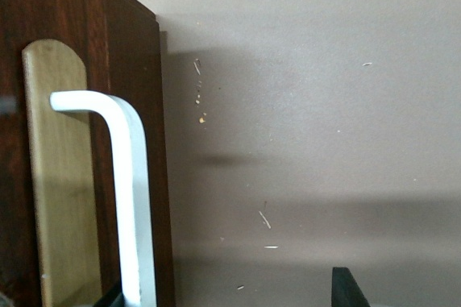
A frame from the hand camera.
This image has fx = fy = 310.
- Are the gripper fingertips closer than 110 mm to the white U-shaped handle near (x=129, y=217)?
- Yes
